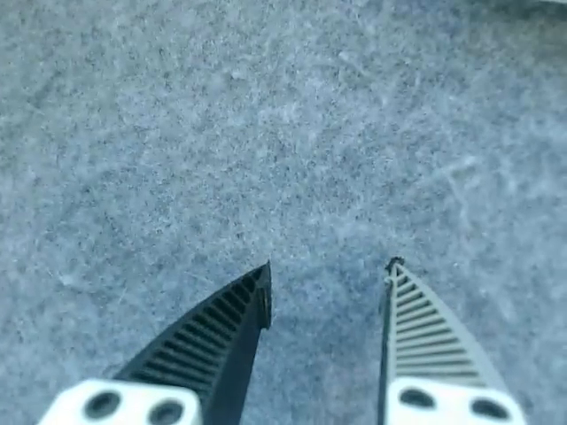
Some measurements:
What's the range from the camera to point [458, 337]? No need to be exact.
9 cm

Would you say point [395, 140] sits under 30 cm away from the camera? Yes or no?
yes

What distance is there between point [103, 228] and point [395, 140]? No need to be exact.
12 cm

